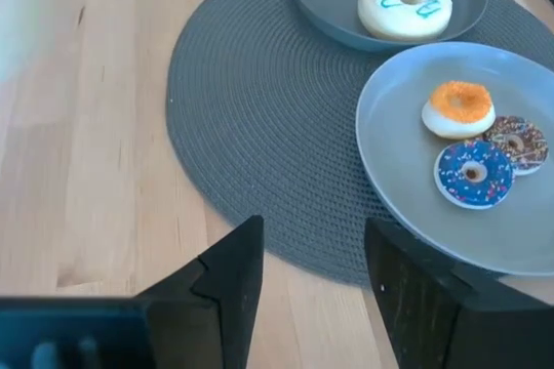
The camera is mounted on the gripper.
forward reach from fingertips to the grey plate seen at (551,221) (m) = 0.109
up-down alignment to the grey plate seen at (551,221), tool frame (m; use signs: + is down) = 0.049
